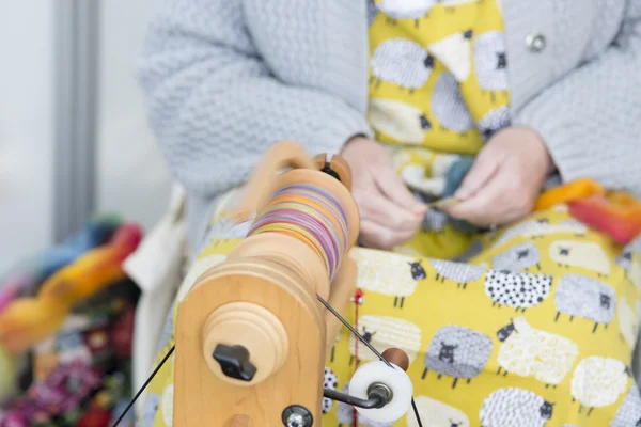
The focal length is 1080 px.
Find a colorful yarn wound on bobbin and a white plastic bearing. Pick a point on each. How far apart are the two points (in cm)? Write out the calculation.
Colorful yarn wound on bobbin: at (308, 221), depth: about 80.4 cm
White plastic bearing: at (389, 381), depth: about 78.3 cm
Offset across the image: about 13.1 cm
Depth offset = 80.4 - 78.3 = 2.1 cm
Straight-line distance = sqrt(offset across the image^2 + depth offset^2) = sqrt(13.1^2 + 2.1^2) = 13.3 cm
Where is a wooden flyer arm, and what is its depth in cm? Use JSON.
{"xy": [278, 164], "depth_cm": 85.0}
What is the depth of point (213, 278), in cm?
73.4
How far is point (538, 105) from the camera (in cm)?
120.3
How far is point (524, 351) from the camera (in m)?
0.938
